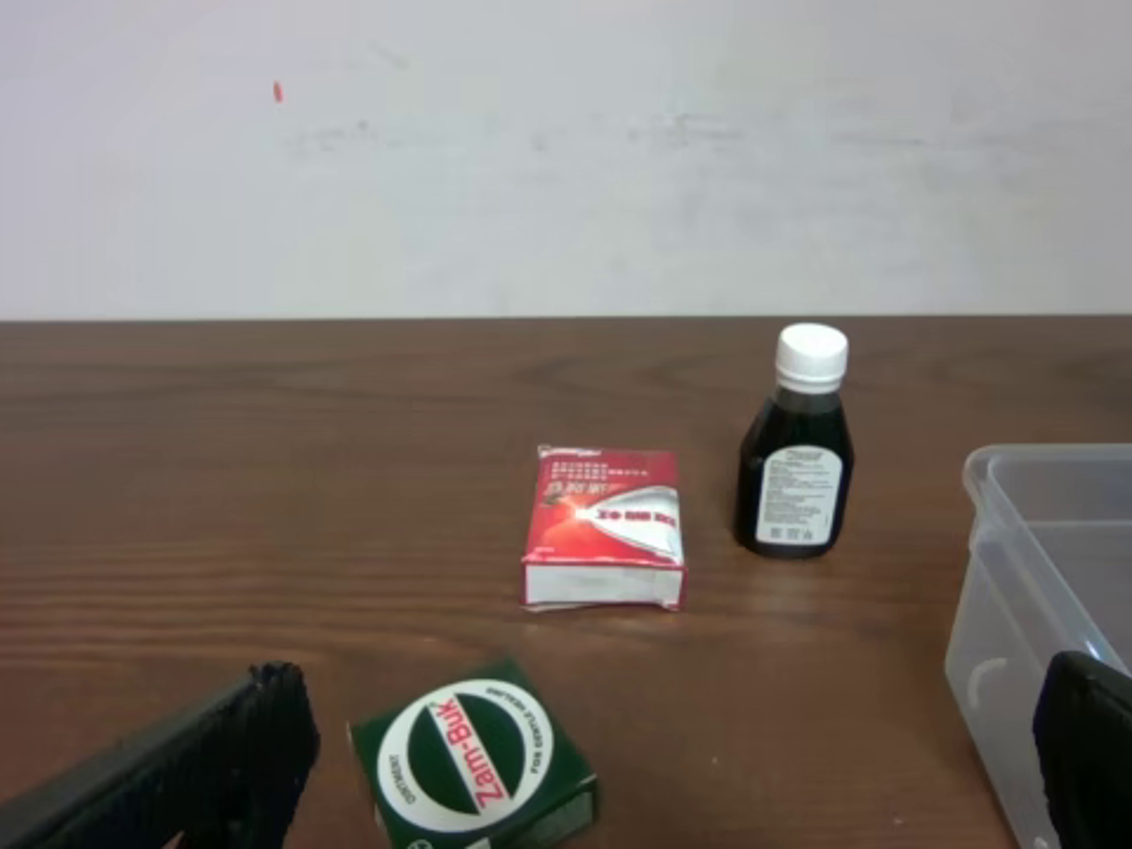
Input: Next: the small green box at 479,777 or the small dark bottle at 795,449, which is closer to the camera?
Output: The small green box
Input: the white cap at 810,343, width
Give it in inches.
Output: 1.1 inches
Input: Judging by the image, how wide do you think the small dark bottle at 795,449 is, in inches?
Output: 1.9 inches
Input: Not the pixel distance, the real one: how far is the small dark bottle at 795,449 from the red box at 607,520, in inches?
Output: 3.5 inches
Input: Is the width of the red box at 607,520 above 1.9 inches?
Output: Yes
